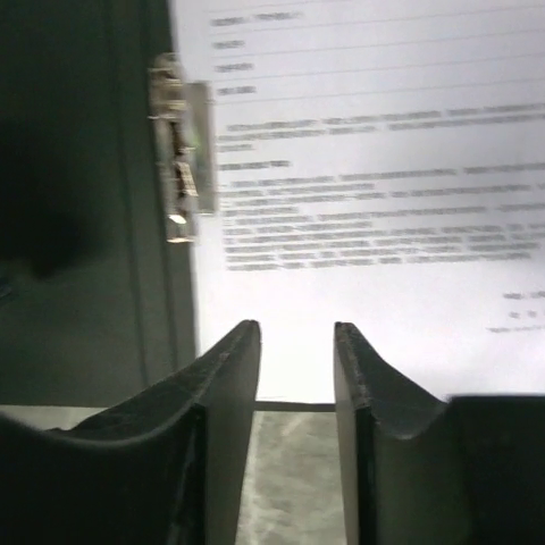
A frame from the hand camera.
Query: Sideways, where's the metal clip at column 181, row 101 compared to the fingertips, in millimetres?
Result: 67 millimetres to the left.
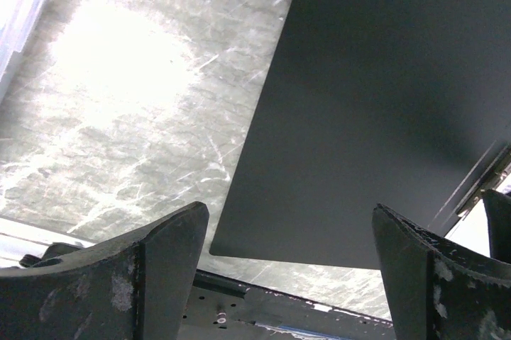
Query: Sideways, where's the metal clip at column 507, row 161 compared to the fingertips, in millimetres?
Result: 222 millimetres to the right.
